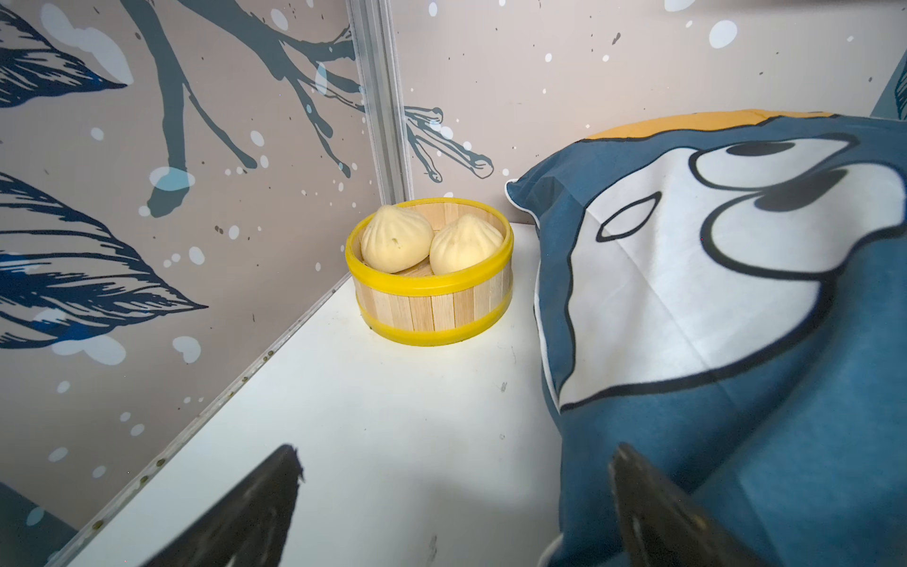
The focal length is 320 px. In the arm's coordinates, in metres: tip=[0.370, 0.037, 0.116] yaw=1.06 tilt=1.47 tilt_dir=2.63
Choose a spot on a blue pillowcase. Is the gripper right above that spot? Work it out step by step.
Blue pillowcase: pixel (735, 393)
Where the gripper would land: below the image
Error right in the image ≈ 0.090 m
Error up in the image ≈ 0.013 m
Image right, in the arm's axes = (cos(yaw), sin(yaw)) = (cos(1.06), sin(1.06)) = (0.489, 0.872)
Image up, in the arm's axes = (-sin(yaw), cos(yaw)) = (-0.872, 0.489)
Move = error right × image right + error up × image up = 0.090 × (0.489, 0.872) + 0.013 × (-0.872, 0.489) = (0.033, 0.085) m
Target = tip + move = (0.370, 0.037) + (0.033, 0.085) = (0.403, 0.122) m
Distance to move = √(0.033² + 0.085²) = 0.091 m
Lined up (within 0.02 m)? 0.091 ≥ 0.02, so no
